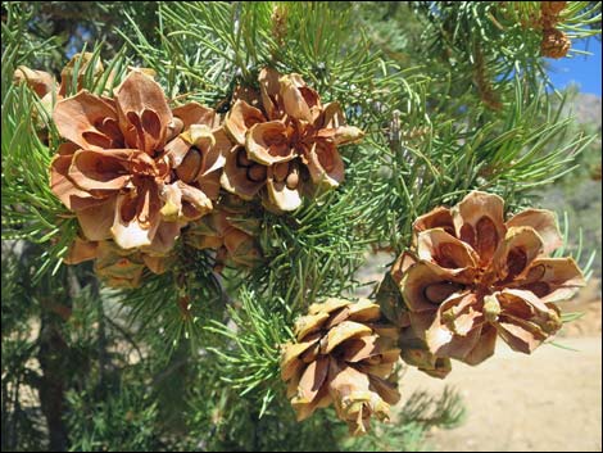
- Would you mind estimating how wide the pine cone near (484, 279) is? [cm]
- 6.8 cm
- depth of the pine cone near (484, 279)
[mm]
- 385 mm
